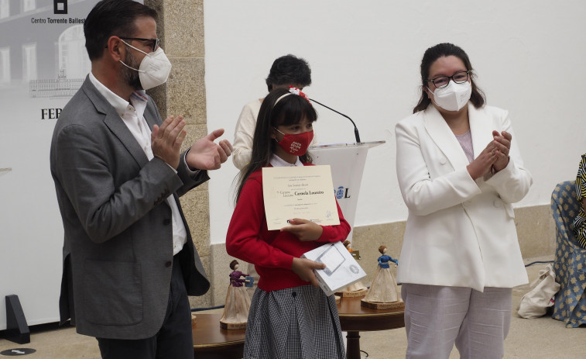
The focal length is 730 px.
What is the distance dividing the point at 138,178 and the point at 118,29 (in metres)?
0.50

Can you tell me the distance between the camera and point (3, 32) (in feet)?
15.7

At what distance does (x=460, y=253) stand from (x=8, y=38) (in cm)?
340

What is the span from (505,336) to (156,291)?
1529 millimetres

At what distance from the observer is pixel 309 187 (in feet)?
9.45

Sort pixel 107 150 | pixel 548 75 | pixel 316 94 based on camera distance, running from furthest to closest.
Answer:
pixel 548 75, pixel 316 94, pixel 107 150

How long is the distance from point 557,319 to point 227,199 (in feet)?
8.87

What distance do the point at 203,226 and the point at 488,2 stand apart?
3.84 metres

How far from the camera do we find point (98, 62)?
2.35 meters

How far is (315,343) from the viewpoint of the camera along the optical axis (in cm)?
275

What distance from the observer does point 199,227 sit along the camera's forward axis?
5453 mm

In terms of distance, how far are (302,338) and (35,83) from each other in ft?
10.3

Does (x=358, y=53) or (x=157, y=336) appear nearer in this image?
(x=157, y=336)

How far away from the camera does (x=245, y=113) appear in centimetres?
429

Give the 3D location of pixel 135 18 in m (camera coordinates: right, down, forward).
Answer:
(-0.51, -0.52, 2.36)

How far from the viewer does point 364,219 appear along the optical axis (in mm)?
6492

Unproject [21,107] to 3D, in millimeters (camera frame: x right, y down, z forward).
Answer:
(-1842, -488, 4918)

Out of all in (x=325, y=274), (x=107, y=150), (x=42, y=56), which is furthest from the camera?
(x=42, y=56)

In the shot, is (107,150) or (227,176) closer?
(107,150)

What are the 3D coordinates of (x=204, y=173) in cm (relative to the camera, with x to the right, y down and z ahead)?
(-30, -2, 250)

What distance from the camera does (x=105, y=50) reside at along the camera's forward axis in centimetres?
234

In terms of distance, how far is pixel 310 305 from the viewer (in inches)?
109
